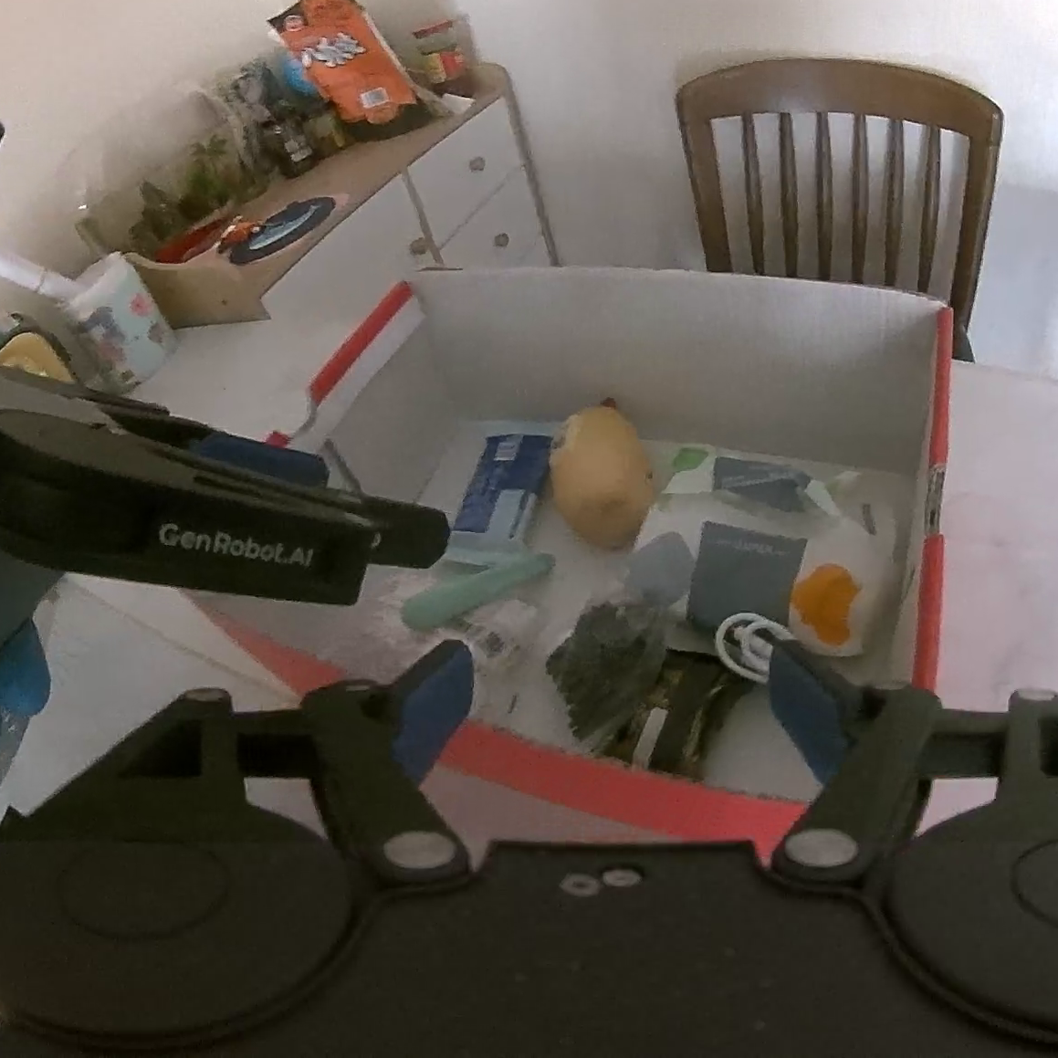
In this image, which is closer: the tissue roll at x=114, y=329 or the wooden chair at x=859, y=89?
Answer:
That would be the tissue roll.
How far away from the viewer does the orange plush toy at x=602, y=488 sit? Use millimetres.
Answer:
Depth: 312 mm.
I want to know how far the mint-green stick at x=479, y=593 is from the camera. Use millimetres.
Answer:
295 mm from the camera.
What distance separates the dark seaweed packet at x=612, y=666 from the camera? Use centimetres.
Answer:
That's 25.8 cm.
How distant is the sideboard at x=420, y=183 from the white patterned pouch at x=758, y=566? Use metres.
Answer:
That's roughly 0.758 m.
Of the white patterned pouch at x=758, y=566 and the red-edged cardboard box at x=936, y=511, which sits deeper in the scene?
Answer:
the white patterned pouch
